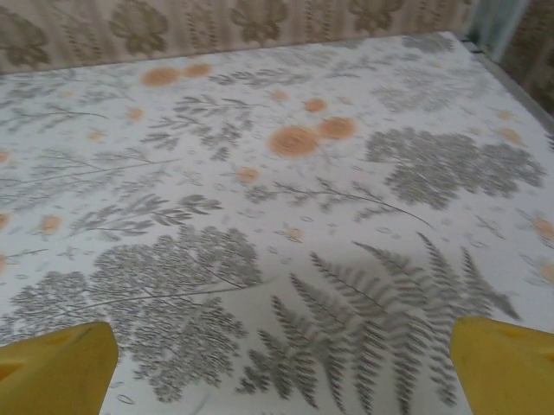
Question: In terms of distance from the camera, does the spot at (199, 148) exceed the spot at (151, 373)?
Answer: yep

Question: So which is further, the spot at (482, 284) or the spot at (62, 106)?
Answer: the spot at (62, 106)

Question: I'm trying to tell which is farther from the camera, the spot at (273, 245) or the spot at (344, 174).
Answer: the spot at (344, 174)

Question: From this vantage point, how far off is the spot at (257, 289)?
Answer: around 20.2 centimeters

